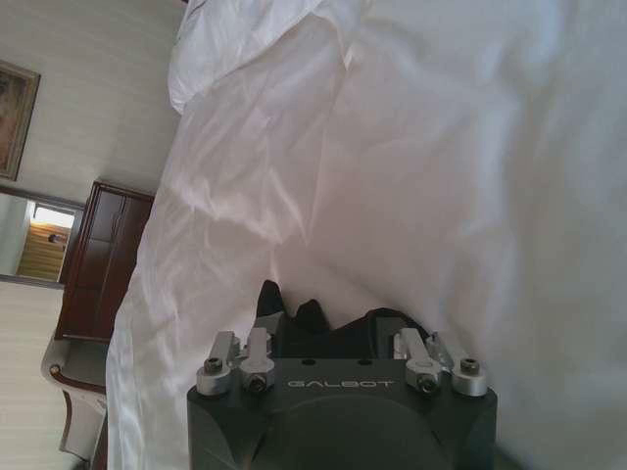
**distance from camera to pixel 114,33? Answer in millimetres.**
roughly 2883 millimetres

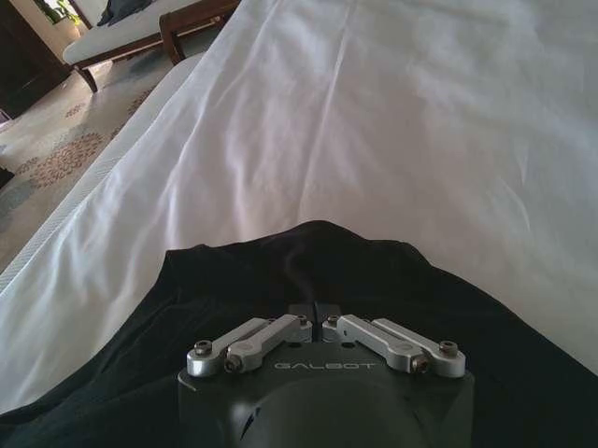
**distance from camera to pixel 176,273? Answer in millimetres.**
roughly 279 millimetres

